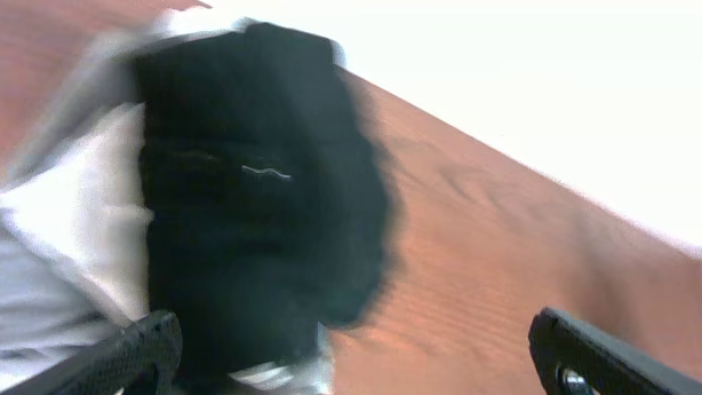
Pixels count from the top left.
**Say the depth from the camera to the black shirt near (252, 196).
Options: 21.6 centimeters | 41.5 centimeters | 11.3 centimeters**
21.6 centimeters

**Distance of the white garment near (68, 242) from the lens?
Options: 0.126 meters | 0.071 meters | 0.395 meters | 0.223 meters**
0.223 meters

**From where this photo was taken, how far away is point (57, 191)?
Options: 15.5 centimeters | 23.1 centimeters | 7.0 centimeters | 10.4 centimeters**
23.1 centimeters

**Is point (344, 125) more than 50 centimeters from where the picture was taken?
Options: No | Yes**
No

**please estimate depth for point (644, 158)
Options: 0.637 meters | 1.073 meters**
0.637 meters

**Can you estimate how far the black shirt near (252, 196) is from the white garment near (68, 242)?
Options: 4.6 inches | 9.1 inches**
4.6 inches

